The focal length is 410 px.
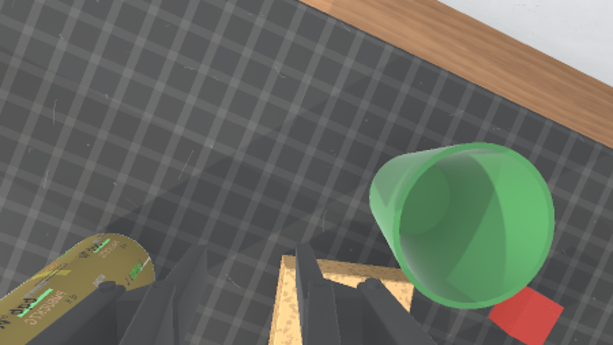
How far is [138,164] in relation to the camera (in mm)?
241

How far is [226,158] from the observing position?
24.8 centimetres

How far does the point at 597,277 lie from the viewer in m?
0.292

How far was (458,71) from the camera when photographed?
0.909 meters

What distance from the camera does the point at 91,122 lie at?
23.4 cm

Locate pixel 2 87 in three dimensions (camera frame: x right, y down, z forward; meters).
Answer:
(-0.174, -0.048, 0.225)

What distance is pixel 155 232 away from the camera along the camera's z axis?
248 mm

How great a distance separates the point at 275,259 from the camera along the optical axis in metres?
0.260

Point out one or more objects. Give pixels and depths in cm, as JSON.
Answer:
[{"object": "cup", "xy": [465, 221], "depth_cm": 24.9}, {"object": "block", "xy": [527, 317], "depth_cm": 26.3}, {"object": "can", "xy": [21, 317], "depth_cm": 14.0}]

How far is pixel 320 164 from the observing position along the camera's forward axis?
256 millimetres
